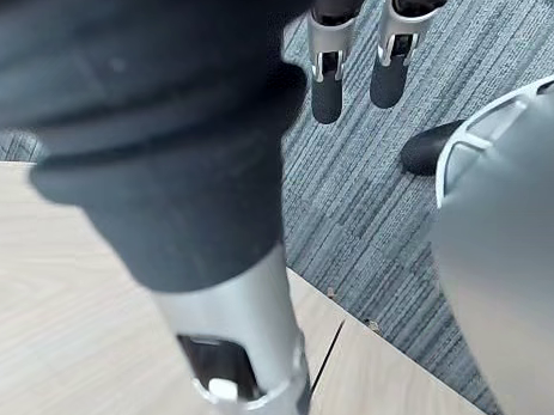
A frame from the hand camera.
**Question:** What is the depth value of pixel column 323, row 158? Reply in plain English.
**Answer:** Pixel column 323, row 158 appears at a camera distance of 62.3 cm.

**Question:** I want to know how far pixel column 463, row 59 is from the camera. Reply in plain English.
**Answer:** Along the camera's viewing axis, pixel column 463, row 59 is 55.5 cm out.

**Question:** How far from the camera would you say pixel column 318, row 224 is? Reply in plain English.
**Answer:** Pixel column 318, row 224 sits 63.7 cm from the camera.

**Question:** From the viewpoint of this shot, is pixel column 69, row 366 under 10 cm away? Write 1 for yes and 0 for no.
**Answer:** 0

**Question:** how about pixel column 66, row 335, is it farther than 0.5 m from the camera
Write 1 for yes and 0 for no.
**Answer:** 0

